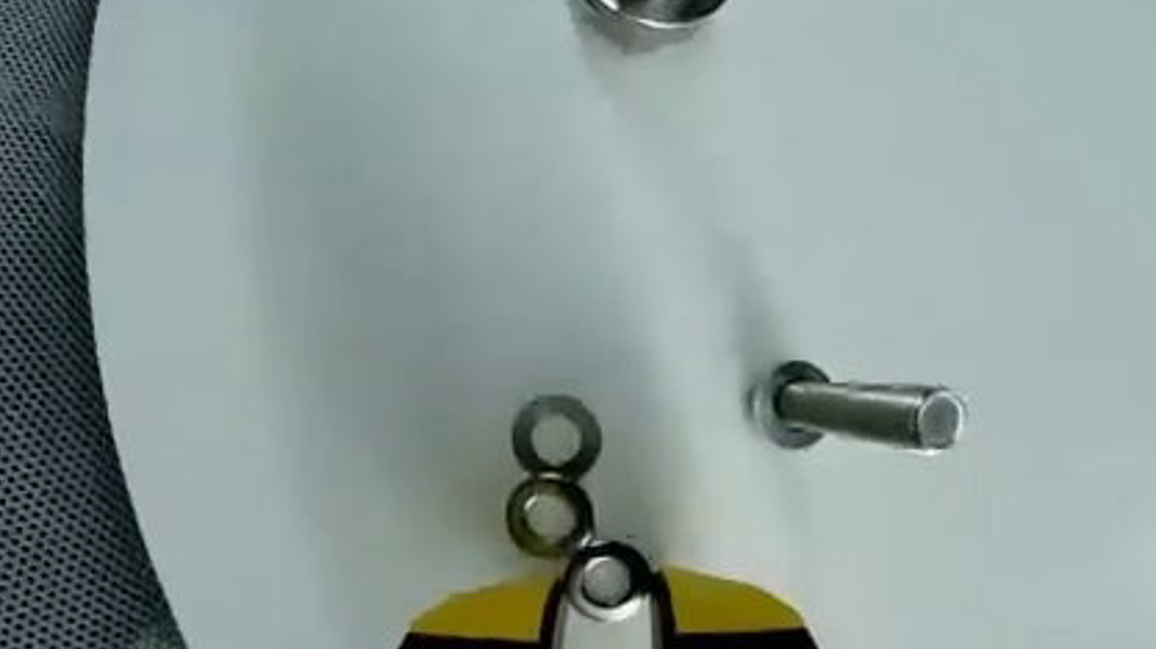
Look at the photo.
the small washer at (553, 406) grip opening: 1.9 centimetres
